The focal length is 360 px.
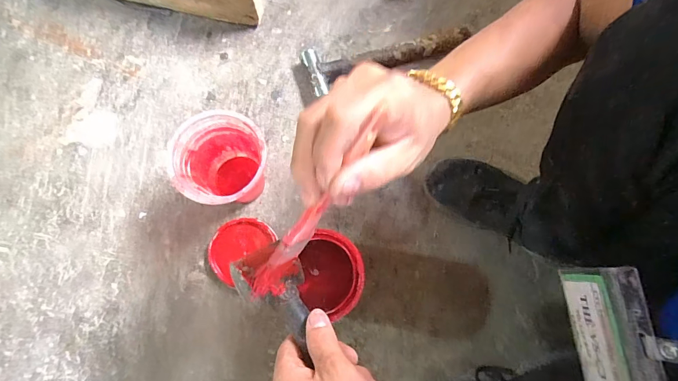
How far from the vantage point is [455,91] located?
26.1 cm

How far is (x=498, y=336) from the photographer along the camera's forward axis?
51.9 centimetres

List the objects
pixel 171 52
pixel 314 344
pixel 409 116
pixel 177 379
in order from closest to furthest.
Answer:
pixel 409 116
pixel 314 344
pixel 177 379
pixel 171 52

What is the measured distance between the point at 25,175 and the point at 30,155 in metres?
0.033

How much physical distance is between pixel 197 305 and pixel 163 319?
2.00 inches

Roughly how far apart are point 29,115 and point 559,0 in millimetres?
733

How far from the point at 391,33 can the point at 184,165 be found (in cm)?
41.2

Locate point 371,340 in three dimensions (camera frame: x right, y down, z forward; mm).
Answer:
(47, 215, 516)

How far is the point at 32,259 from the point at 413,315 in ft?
1.839

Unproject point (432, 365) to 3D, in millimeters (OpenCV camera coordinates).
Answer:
(132, 247, 509)

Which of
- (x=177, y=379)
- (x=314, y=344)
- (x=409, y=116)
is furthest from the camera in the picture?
(x=177, y=379)

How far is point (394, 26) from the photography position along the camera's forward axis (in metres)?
0.631

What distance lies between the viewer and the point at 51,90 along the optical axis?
0.585m

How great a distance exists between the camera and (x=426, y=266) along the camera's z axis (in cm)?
54.1

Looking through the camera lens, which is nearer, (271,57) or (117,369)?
(117,369)

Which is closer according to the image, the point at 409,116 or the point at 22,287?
the point at 409,116

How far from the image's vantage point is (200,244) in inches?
21.07

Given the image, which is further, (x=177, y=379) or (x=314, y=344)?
(x=177, y=379)

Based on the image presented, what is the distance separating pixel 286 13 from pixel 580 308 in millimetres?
598

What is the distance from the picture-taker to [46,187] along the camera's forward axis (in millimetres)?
547

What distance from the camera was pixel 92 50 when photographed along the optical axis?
0.601 m

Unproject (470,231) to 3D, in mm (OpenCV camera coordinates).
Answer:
(197, 61, 541)

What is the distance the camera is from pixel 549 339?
0.507 m
